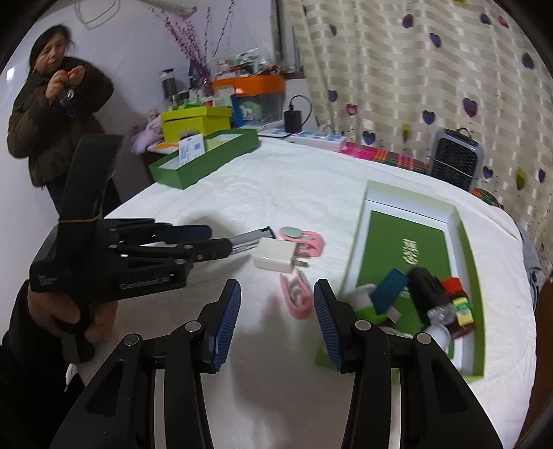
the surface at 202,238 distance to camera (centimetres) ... 21.7
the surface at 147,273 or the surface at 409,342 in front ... surface at 409,342
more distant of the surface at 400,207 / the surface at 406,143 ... surface at 406,143
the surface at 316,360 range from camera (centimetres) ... 14.4
